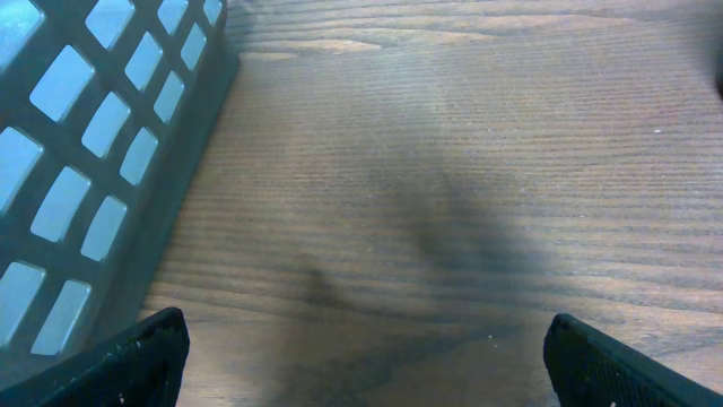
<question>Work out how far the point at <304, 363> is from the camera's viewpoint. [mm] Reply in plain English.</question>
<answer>The depth of the point at <304, 363> is 164 mm.</answer>
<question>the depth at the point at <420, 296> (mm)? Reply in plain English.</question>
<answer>The point at <420, 296> sits 169 mm from the camera.</answer>
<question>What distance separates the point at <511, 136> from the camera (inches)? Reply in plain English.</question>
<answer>The point at <511, 136> has a depth from the camera of 7.9 in.</answer>
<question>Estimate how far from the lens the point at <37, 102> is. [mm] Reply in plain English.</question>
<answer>In camera coordinates, the point at <37, 102> has a depth of 122 mm.</answer>
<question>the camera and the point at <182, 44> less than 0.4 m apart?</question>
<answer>yes</answer>
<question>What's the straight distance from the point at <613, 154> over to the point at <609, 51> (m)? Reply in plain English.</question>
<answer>Going straight from the point at <613, 154> to the point at <609, 51> covers 0.075 m.</answer>
